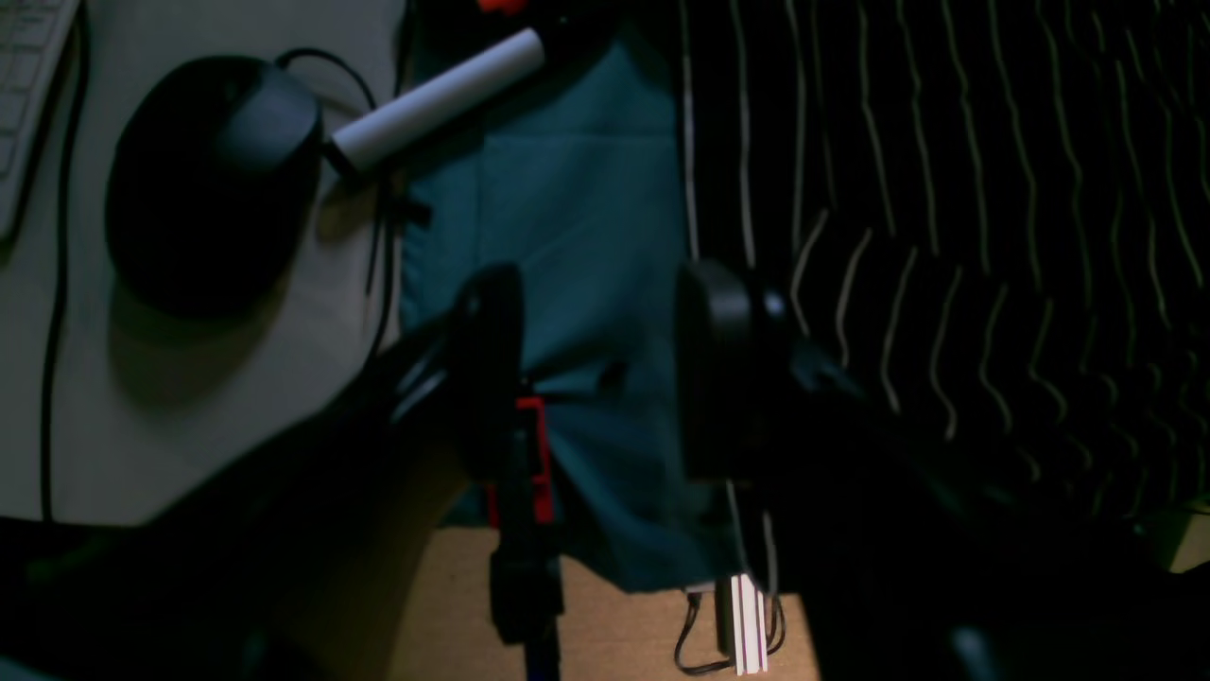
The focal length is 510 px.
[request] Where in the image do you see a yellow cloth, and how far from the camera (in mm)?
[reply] not in the image
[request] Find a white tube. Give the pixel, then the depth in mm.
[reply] 440,95, 217 mm
